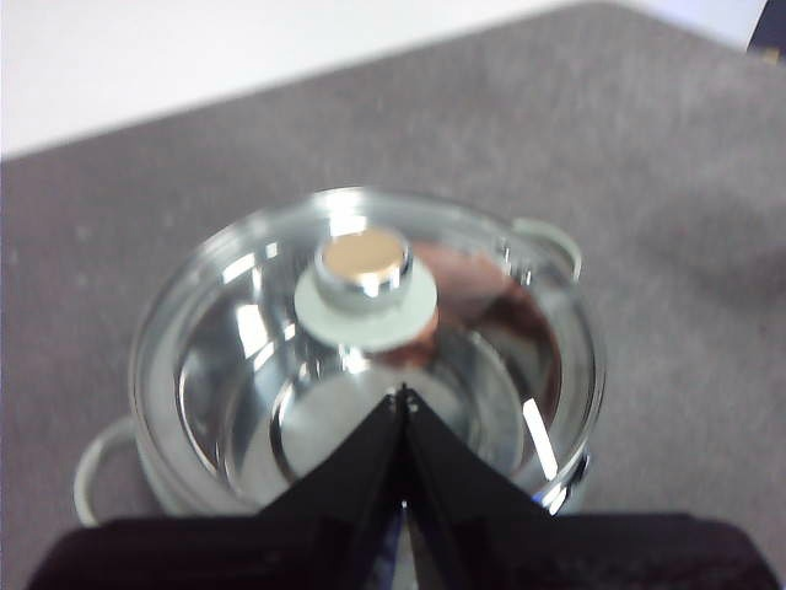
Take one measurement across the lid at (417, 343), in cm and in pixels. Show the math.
Real size ≈ 24.2 cm
Opposite edges: (132, 358), (592, 335)
Size in pixels = √((592 − 132)² + (358 − 335)²) = 461 px
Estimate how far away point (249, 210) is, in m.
0.586
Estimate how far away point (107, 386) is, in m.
0.437
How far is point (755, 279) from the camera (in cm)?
51.3
